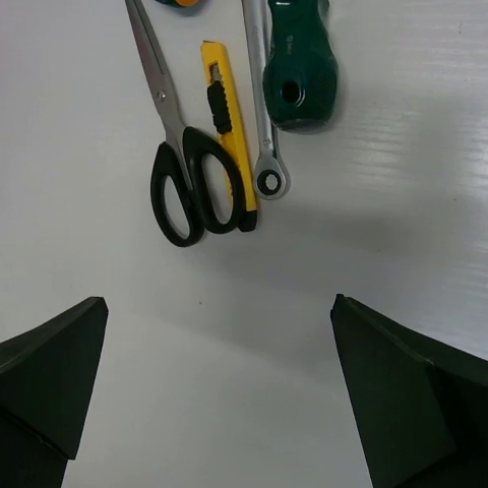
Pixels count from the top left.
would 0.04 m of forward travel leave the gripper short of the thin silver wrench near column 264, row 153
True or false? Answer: true
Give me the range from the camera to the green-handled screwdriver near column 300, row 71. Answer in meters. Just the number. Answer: 0.165
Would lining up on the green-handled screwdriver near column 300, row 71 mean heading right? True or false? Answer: true
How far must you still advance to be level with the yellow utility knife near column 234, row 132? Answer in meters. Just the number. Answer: 0.102
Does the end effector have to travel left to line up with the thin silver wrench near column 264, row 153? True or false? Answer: false
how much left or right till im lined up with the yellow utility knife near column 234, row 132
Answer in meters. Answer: right 0.008
